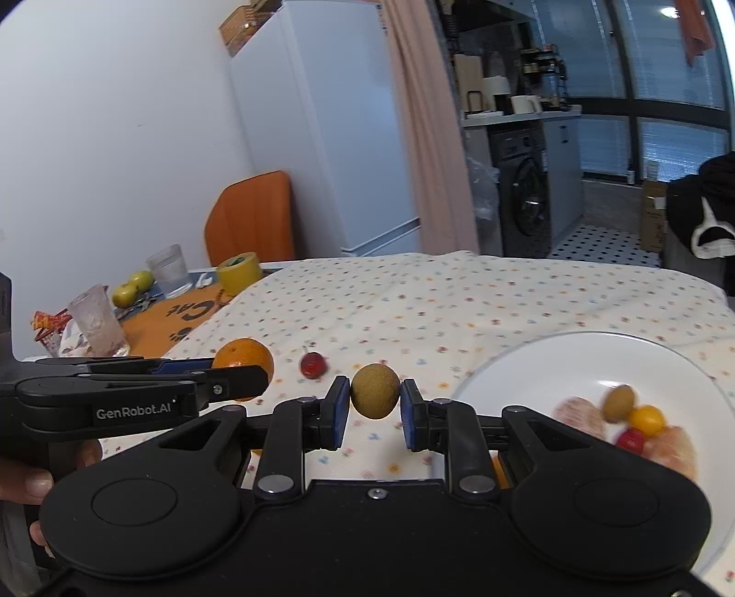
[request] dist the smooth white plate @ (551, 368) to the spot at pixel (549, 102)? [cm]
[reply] Roughly 249.0 cm.
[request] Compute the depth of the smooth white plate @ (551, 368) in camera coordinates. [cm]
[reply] It's 22.6 cm away.
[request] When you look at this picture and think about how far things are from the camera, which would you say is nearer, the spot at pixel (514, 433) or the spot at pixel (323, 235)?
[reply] The spot at pixel (514, 433), it seems.
